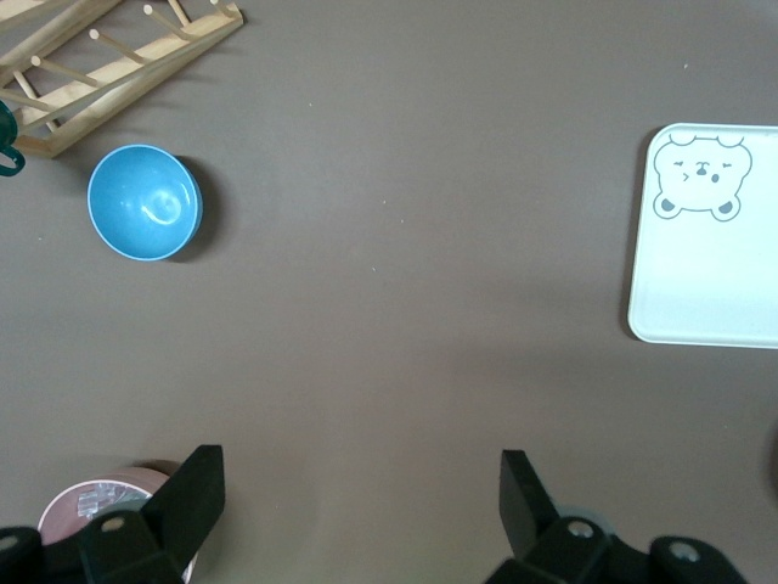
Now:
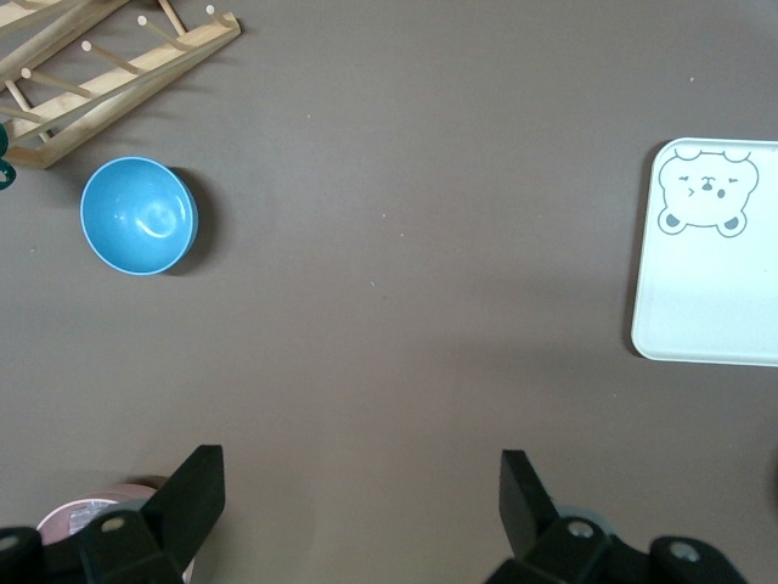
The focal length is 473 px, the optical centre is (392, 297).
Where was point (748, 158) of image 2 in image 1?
[741, 143]
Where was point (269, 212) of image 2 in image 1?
[272, 199]
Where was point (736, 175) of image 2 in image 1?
[729, 160]
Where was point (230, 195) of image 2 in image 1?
[233, 182]
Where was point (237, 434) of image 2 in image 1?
[242, 421]
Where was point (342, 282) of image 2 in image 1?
[343, 268]
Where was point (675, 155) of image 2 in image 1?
[669, 140]
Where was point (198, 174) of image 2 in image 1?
[203, 162]
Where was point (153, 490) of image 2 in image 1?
[158, 480]
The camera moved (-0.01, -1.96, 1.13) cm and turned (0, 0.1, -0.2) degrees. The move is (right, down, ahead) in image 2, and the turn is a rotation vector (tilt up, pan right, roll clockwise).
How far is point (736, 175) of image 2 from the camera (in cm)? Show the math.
Same point in image 1: (729, 160)
Lens distortion: small
With the camera's turn undone = (729, 160) rotated by (0, -0.1, 0.2) degrees = (728, 161)
Disparity in y = 161 − 175 = -14 px
Pixels from centre = 161 − 297 = -136 px
Depth = (focal length × move down − pixels from centre × move ahead) / disparity = (473 × (-1.96) − (-136) × 1.13) / (-14) = (-927.08 − (-153.68)) / (-14) = -773.4 / (-14) = 55.2 cm
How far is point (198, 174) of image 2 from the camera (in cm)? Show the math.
Same point in image 1: (203, 162)
Lens distortion: small
With the camera's turn undone = (203, 162) rotated by (0, -0.1, 0.2) degrees = (203, 161)
Disparity in y = 161 − 174 = -13 px
Pixels from centre = 161 − 297 = -136 px
Depth = (focal length × move down − pixels from centre × move ahead) / disparity = (473 × (-1.96) − (-136) × 1.13) / (-13) = (-927.08 − (-153.68)) / (-13) = -773.4 / (-13) = 59.5 cm
